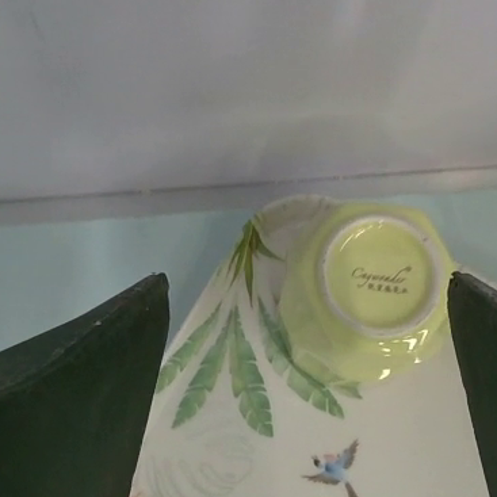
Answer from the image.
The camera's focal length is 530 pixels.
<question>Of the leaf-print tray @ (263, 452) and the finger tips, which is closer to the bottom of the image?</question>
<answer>the leaf-print tray @ (263, 452)</answer>
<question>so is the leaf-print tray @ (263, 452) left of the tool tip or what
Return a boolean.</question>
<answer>true</answer>
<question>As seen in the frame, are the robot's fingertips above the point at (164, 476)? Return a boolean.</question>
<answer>true</answer>
